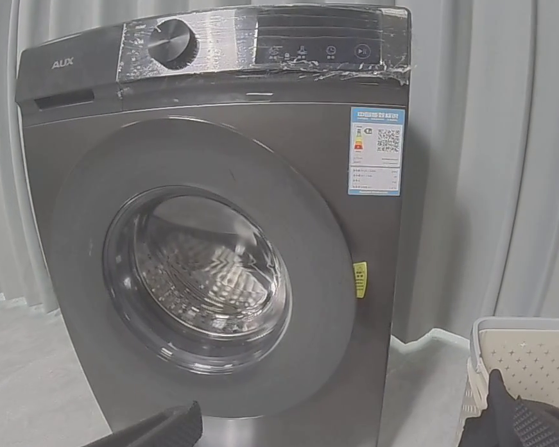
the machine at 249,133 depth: 419 mm
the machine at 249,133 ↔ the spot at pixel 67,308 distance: 436 mm
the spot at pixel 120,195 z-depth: 456 mm
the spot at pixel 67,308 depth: 537 mm
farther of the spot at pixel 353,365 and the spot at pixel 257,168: the spot at pixel 353,365
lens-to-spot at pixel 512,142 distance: 753 mm
